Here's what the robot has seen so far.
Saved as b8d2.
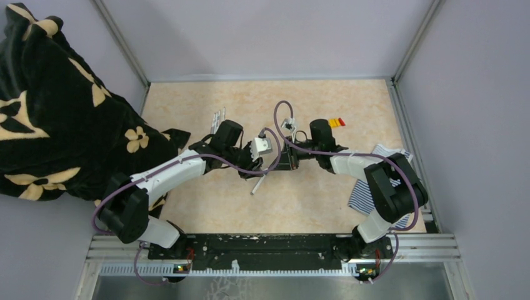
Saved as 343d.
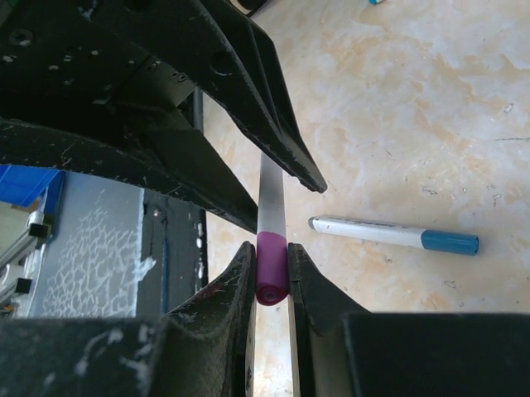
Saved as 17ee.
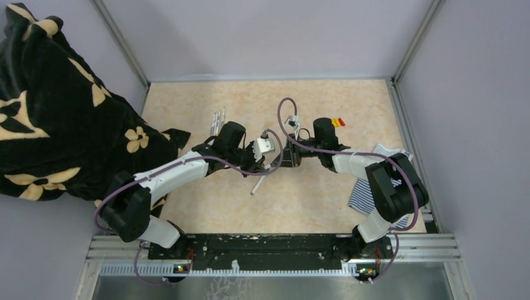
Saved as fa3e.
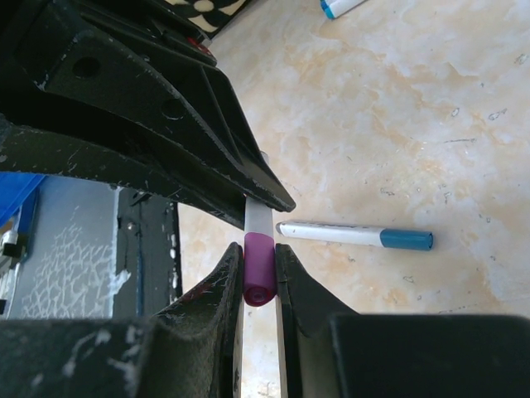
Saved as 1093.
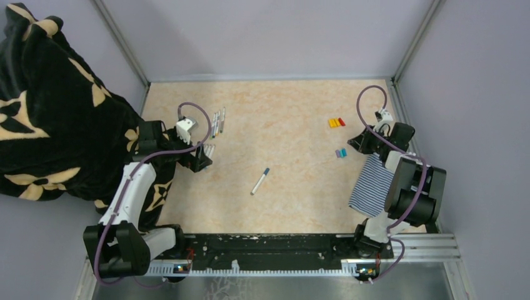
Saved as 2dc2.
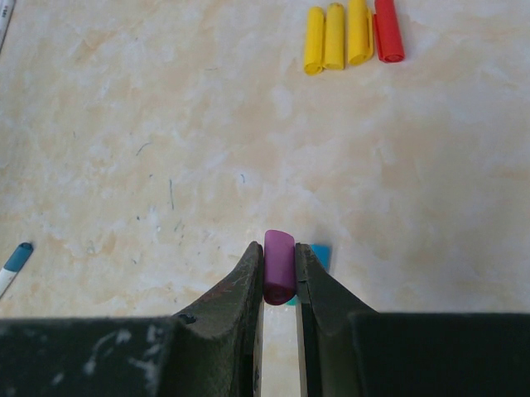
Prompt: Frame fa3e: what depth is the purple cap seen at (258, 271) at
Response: 13.0 cm.

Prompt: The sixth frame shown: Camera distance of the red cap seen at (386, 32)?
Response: 19.5 cm.

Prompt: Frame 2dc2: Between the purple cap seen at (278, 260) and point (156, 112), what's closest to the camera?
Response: The purple cap seen at (278, 260).

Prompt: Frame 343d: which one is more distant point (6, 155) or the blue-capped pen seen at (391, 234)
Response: The blue-capped pen seen at (391, 234).

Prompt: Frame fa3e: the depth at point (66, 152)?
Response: 12.0 cm.

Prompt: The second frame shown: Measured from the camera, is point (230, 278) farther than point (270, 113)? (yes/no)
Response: No.

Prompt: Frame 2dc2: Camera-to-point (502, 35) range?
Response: 17.3 cm.

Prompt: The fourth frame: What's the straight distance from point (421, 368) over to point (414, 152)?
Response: 23.8 cm.

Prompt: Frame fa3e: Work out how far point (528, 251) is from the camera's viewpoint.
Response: 18.5 cm.

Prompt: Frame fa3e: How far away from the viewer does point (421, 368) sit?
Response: 3.1 cm.

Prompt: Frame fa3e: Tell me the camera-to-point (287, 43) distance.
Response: 38.1 cm.

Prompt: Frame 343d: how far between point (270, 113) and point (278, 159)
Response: 2.0 cm.

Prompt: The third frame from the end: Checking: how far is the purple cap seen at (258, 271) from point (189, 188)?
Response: 4.9 cm.

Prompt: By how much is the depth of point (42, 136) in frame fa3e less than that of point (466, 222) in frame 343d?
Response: 10.1 cm.

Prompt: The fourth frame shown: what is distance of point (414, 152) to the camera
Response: 24.6 cm.

